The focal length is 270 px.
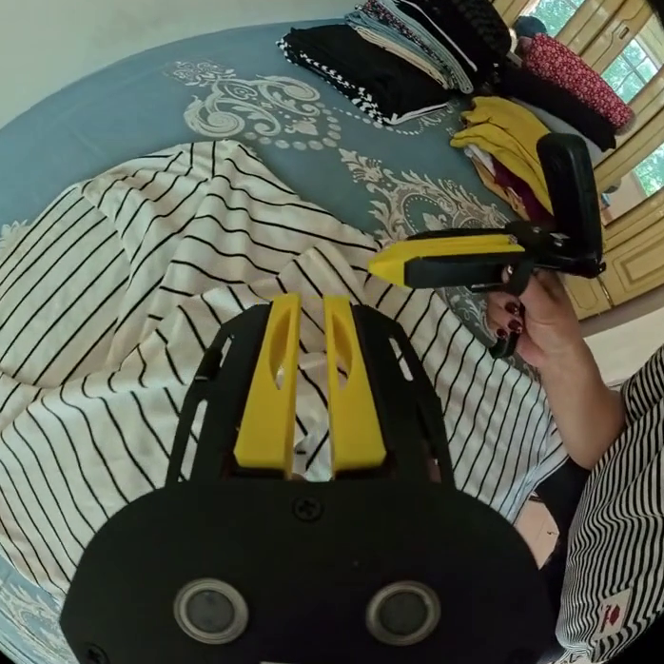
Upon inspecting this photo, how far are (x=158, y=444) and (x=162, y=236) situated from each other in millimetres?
222

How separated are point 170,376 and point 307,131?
44.4 centimetres

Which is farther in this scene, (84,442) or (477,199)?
(477,199)

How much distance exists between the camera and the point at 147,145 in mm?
276

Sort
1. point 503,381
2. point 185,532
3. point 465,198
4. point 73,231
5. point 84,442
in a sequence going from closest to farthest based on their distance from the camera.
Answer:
1. point 185,532
2. point 84,442
3. point 73,231
4. point 503,381
5. point 465,198

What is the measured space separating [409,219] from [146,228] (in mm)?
384

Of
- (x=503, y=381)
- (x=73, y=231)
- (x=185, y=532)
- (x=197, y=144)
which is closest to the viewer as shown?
(x=185, y=532)

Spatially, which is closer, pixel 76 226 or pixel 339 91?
pixel 76 226

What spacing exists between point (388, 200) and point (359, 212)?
0.233 ft

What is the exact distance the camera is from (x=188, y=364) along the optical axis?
0.235 m

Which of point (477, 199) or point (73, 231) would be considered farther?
point (477, 199)

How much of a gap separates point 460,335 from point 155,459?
409 millimetres

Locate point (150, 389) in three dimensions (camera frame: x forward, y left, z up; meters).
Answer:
(0.218, 0.173, -0.060)

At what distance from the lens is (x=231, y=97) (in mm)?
352

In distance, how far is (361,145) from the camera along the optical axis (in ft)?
1.385

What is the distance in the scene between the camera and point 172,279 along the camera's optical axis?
0.245 m

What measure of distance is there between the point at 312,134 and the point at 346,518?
51.4 cm

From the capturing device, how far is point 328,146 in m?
0.392

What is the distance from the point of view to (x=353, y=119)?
1.449 ft

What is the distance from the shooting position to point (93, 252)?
0.744 feet

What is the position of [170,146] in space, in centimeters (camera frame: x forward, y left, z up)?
(29.0, 23.8, 27.4)

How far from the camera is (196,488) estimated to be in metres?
0.050

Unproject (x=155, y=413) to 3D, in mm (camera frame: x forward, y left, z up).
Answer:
(216, 167, -82)
